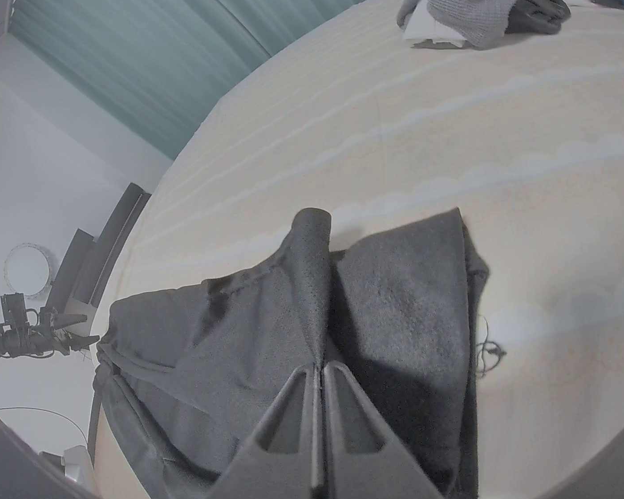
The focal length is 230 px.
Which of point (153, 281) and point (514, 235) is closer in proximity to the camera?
point (514, 235)

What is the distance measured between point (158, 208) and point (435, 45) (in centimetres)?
76.3

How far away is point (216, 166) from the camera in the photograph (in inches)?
16.47

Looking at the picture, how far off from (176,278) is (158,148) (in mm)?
2549

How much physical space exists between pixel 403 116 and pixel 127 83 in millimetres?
2368

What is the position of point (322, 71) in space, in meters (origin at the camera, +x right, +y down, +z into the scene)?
(0.018, -0.312, 0.342)

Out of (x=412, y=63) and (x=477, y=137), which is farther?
(x=412, y=63)

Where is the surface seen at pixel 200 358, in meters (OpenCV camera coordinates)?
(-0.084, 0.082, 0.154)

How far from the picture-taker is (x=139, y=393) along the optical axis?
8.19 inches

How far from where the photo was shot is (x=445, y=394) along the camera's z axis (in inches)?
2.70

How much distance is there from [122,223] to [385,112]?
232.9 cm

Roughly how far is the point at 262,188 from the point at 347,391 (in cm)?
22.0

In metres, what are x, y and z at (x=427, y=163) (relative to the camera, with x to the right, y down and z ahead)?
(0.073, -0.054, 0.131)

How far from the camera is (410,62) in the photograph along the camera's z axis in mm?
198

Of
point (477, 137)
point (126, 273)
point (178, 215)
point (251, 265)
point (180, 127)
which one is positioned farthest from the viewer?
point (180, 127)

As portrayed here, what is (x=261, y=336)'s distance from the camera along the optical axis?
0.131 metres

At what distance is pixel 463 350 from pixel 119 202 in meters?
2.462

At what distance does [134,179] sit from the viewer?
6.045 ft

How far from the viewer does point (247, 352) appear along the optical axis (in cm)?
13.1

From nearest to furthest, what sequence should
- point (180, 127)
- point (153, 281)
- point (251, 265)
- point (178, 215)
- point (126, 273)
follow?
point (251, 265)
point (153, 281)
point (178, 215)
point (126, 273)
point (180, 127)

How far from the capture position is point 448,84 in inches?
5.89

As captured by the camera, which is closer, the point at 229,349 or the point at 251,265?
the point at 229,349

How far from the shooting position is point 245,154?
340 mm
